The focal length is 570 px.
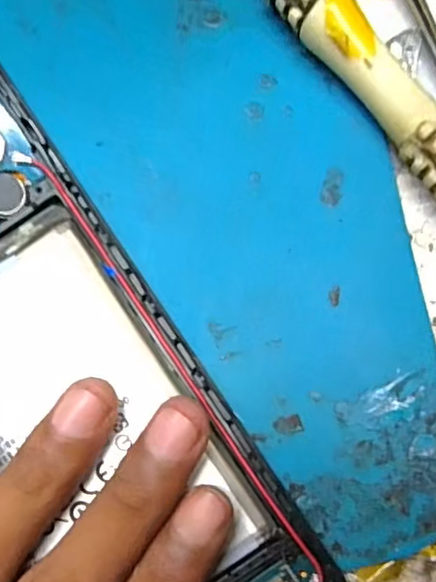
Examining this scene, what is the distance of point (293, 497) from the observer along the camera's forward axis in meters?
0.122

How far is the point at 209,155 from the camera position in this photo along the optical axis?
0.143 meters

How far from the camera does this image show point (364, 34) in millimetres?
133

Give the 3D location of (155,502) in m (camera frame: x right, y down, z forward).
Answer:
(-0.012, 0.041, 0.105)

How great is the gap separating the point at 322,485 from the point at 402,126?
0.260 ft

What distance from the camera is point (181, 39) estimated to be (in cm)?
14.8

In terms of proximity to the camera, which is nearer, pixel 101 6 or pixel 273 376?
pixel 273 376

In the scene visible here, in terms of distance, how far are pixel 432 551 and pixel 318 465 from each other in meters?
0.033

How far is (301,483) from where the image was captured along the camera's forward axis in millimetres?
122

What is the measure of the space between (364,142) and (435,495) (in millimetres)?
81

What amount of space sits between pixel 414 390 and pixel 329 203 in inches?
1.82

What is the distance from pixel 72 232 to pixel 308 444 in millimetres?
69

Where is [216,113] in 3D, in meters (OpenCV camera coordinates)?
(0.000, -0.038, 0.145)

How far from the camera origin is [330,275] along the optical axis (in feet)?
0.438

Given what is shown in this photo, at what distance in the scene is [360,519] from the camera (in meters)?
0.119

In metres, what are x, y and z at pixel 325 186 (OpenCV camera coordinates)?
(0.025, -0.021, 0.138)

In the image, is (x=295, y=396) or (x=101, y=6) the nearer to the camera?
(x=295, y=396)

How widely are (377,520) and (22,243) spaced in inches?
3.86

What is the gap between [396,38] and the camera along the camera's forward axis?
148mm

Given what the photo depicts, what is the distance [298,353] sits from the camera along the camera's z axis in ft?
0.426

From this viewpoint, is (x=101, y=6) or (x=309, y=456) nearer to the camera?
(x=309, y=456)
